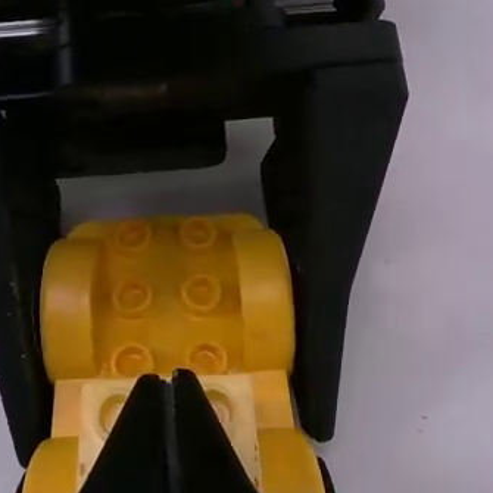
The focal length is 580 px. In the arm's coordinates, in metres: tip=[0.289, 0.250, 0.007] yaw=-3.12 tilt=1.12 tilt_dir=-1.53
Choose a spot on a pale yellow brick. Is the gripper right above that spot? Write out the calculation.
Pale yellow brick: pixel (268, 393)
Going straight down, the gripper lands at: (177, 472)
Offset right in the picture ≈ 0.019 m
Offset up in the picture ≈ 0.010 m
Picture right, in the arm's axes = (cos(yaw), sin(yaw)) = (cos(-3.12), sin(-3.12)) = (-1.000, -0.022)
Picture up, in the arm's axes = (-sin(yaw), cos(yaw)) = (0.022, -1.000)
Move = offset right * picture right + offset up * picture up = 0.019 * (-1.000, -0.022) + 0.010 * (0.022, -1.000) = (-0.019, -0.010) m
New position = tip + move = (0.289, 0.250) + (-0.019, -0.010) = (0.270, 0.240) m
Distance to move = sqrt((-0.019)^2 + (-0.010)^2) = 0.021 m
Lined up (within 0.02 m)? 0.021 >= 0.02, so no
